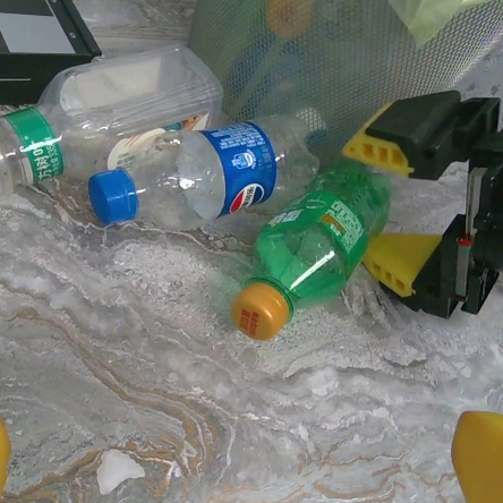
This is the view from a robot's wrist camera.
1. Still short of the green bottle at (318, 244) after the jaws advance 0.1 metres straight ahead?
Yes.
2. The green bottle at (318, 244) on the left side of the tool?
No.
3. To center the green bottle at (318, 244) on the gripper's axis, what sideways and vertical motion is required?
0.052 metres to the right / 0.023 metres down.
